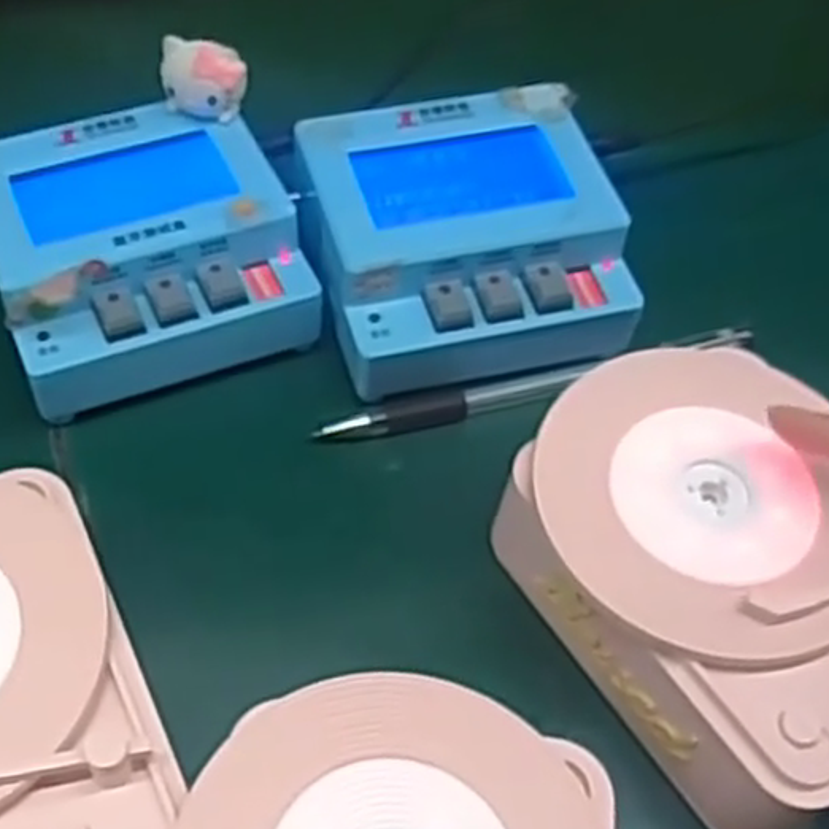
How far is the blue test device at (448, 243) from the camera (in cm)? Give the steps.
Edges: (315, 265), (628, 210)
True size ≈ 11.4 cm
Size in pixels = √((628 − 315)² + (265 − 210)²) = 318 px
Focal length ≈ 1120 px
Depth = focal length × true size ÷ size in pixels = 1120 × 11.4 ÷ 318 = 40.2 cm
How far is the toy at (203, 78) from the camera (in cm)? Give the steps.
Edges: (160, 76), (248, 76)
True size ≈ 3.1 cm
Size in pixels = 248 − 160 = 88 px
Depth = focal length × true size ÷ size in pixels = 1120 × 3.1 ÷ 88 = 39.5 cm
